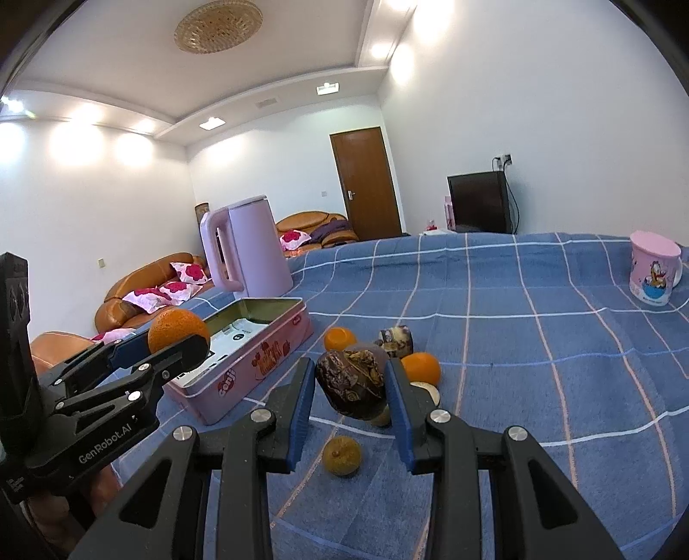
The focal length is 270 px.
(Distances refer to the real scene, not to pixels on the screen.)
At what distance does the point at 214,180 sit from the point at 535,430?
197.07 inches

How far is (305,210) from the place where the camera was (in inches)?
167.06

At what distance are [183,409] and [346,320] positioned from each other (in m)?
0.244

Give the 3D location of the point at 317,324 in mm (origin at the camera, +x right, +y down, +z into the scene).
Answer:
(-43, 40, 374)

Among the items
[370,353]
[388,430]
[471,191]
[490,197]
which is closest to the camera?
[370,353]

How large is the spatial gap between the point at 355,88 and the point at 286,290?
4.399m

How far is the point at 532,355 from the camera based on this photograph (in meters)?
0.205

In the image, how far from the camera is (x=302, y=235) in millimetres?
3564

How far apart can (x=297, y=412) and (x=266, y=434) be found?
0.013 m

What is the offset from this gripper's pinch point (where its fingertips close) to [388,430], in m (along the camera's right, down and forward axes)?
(0.030, 0.064, 0.050)

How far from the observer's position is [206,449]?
58 mm

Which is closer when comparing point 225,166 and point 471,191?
point 471,191

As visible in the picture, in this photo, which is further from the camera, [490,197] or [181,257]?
[181,257]

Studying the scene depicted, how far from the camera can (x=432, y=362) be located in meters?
0.203

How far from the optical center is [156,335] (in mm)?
138

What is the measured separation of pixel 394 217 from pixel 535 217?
10.917ft

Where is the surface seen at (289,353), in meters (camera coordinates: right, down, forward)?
(-0.071, 0.070, 0.316)

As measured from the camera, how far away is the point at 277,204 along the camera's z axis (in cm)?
417.3

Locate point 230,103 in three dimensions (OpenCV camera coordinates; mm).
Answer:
(-1698, -2809, 2804)

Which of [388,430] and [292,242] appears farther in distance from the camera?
[292,242]

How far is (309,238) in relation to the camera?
140.34 inches

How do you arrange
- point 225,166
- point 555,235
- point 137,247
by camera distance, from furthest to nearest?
1. point 225,166
2. point 137,247
3. point 555,235

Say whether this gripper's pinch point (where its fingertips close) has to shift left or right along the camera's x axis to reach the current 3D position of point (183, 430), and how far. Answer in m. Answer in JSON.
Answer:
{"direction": "left", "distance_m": 0.049}

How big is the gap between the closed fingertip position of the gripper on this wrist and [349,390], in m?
0.026

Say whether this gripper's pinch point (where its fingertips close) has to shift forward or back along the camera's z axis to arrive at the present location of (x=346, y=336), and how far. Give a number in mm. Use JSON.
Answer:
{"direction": "forward", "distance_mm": 150}

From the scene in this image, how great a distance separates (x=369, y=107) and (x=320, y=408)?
16.128ft

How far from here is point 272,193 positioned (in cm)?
410.5
